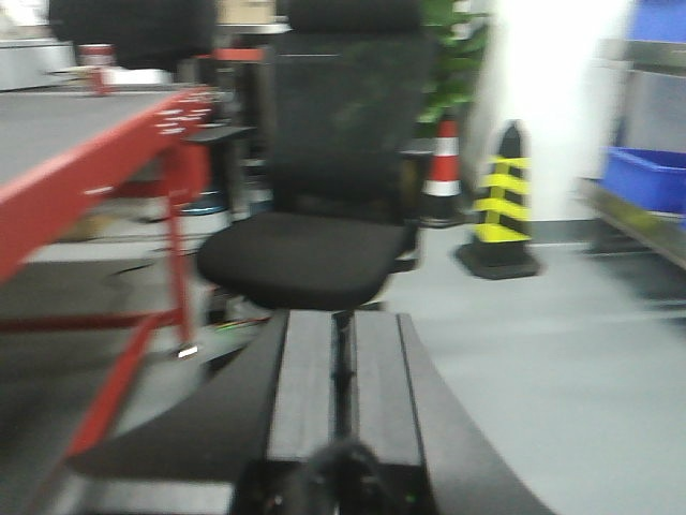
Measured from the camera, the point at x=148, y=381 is 1.494 metres away.
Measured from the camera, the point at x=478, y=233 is 2.191 metres away.
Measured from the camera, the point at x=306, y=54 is 1.526 metres away.
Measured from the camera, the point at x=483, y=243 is 2.138 metres away.
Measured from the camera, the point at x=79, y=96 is 1.445 metres away.
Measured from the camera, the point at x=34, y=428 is 1.316 metres away.
